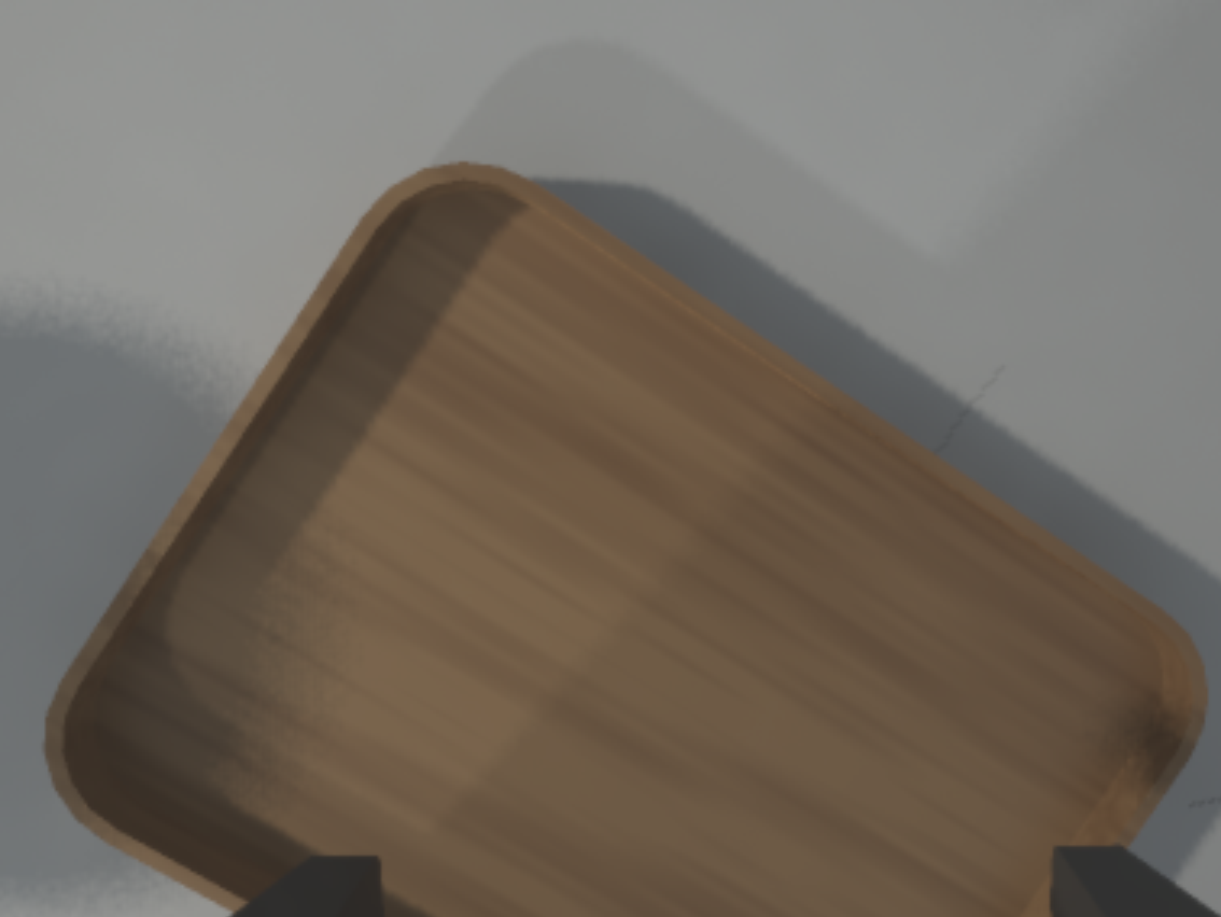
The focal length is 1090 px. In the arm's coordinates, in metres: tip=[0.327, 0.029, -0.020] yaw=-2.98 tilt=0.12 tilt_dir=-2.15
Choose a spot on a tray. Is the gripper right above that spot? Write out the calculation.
Tray: at (628, 692)
Where the gripper would land: (680, 672)
Error right in the picture ≈ -0.008 m
Error up in the picture ≈ -0.003 m
Picture right, in the arm's axes = (cos(yaw), sin(yaw)) = (cos(-2.98), sin(-2.98)) = (-0.987, -0.161)
Picture up, in the arm's axes = (-sin(yaw), cos(yaw)) = (0.161, -0.987)
Move = error right · picture right + error up · picture up = -0.008 · (-0.987, -0.161) + (-0.003) · (0.161, -0.987) = (0.007, 0.004) m
Goal = tip + move = (0.327, 0.029) + (0.007, 0.004) = (0.334, 0.033) m
Length of the move = √(0.007² + 0.004²) = 0.008 m
Lined up (within 0.02 m)? 0.008 < 0.02, so yes
